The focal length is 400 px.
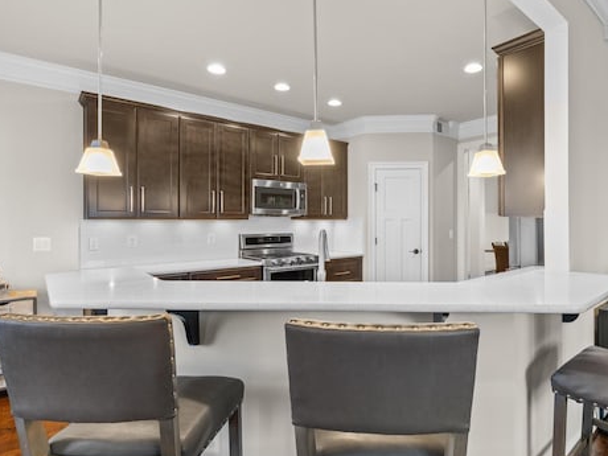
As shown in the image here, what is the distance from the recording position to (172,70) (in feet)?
12.1

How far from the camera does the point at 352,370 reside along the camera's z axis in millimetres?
937

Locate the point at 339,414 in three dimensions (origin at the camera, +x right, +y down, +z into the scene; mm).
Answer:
(87, 445, 967)

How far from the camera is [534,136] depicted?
2.19m

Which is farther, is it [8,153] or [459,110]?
[459,110]

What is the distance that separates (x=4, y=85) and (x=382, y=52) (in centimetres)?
306

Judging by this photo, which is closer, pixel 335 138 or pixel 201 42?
pixel 201 42

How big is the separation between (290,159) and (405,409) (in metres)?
4.21

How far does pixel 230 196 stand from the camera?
446 cm

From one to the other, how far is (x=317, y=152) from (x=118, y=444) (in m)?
1.44

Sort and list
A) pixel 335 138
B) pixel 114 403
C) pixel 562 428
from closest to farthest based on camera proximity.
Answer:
pixel 114 403 < pixel 562 428 < pixel 335 138

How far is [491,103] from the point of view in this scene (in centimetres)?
435

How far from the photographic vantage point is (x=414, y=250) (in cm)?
514

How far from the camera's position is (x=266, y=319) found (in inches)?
65.5

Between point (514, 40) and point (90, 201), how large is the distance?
3.51 metres

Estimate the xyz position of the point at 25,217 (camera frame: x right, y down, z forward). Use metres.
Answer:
(-2.28, -0.09, 3.59)

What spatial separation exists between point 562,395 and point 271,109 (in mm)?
4186

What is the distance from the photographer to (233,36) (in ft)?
9.80

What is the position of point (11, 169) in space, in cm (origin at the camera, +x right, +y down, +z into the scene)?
(-235, -47, 354)

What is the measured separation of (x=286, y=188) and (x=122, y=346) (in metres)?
3.90

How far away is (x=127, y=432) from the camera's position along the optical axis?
120cm

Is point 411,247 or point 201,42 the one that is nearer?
point 201,42

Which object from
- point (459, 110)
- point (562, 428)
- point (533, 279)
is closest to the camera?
point (562, 428)
